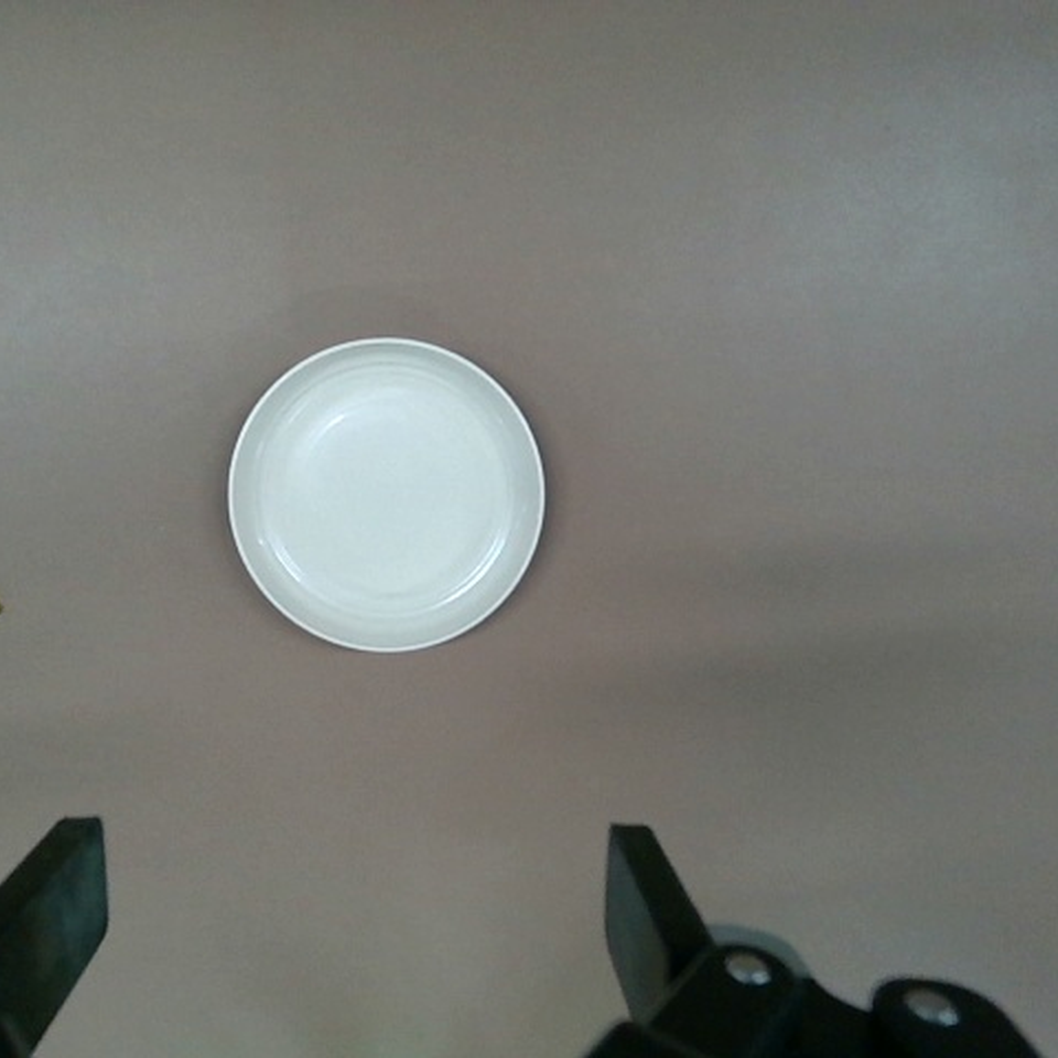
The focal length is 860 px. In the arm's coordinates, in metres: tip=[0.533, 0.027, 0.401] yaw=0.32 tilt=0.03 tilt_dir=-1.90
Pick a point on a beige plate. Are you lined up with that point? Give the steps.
Beige plate: at (386, 494)
Going straight down, the gripper lands at: (409, 537)
Offset right in the picture ≈ -0.015 m
Offset up in the picture ≈ 0.028 m
Picture right, in the arm's axes = (cos(yaw), sin(yaw)) = (cos(0.32), sin(0.32)) = (0.949, 0.315)
Picture up, in the arm's axes = (-sin(yaw), cos(yaw)) = (-0.315, 0.949)
Move = offset right × picture right + offset up × picture up = -0.015 × (0.949, 0.315) + 0.028 × (-0.315, 0.949) = (-0.023, 0.022) m
Target = tip + move = (0.533, 0.027) + (-0.023, 0.022) = (0.510, 0.049) m
Distance to move = √((-0.023)² + 0.022²) = 0.032 m
Lined up (within 0.02 m)? 0.032 ≥ 0.02, so no
